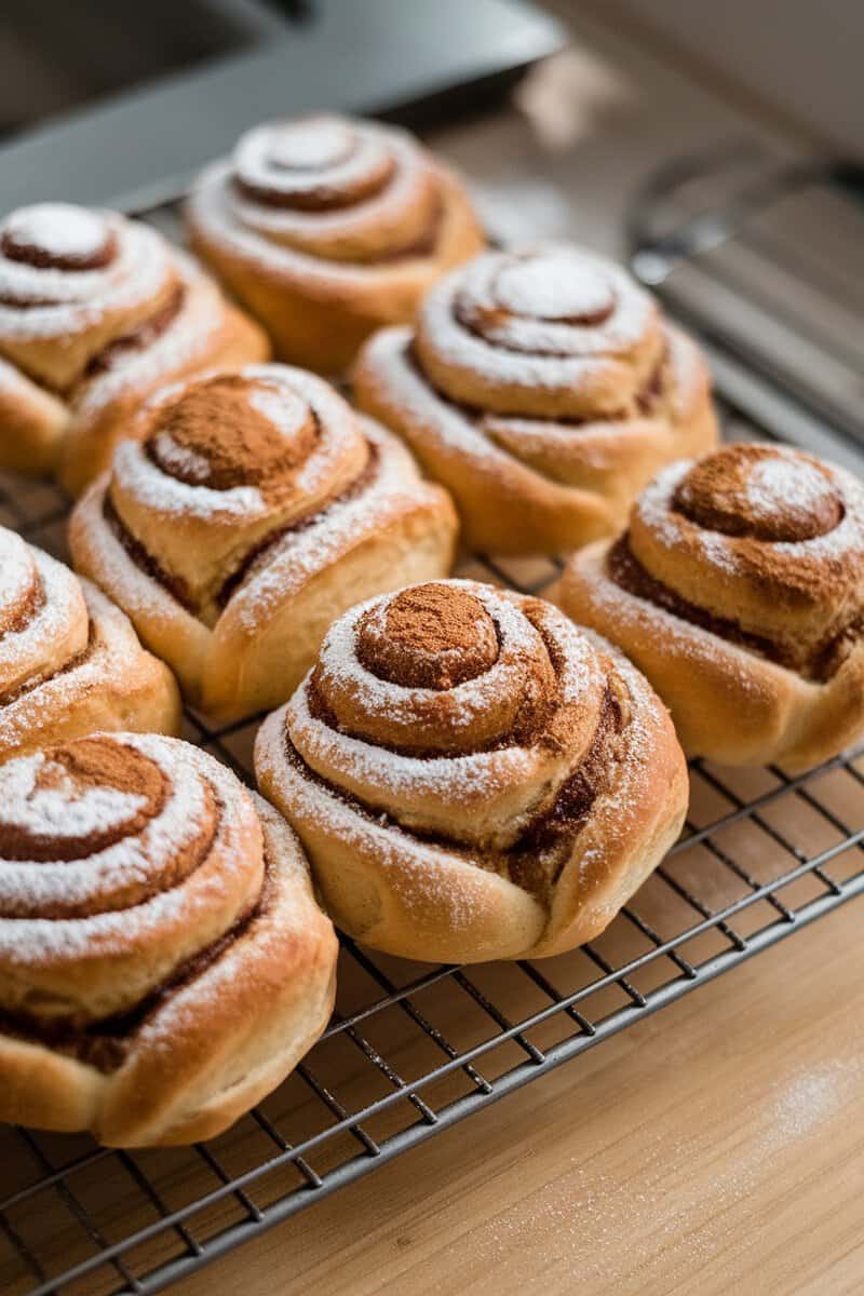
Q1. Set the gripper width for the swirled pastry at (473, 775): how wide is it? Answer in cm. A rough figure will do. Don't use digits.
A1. ten centimetres

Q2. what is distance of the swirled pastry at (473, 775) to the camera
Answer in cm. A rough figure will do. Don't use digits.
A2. fifty centimetres

